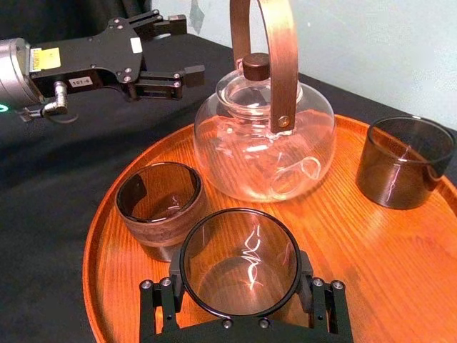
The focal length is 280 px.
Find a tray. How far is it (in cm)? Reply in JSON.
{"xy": [371, 264], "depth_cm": 21.8}
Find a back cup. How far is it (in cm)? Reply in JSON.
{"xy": [403, 161], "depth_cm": 21.6}
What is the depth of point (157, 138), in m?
0.389
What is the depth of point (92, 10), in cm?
78.4
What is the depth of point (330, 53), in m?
0.424
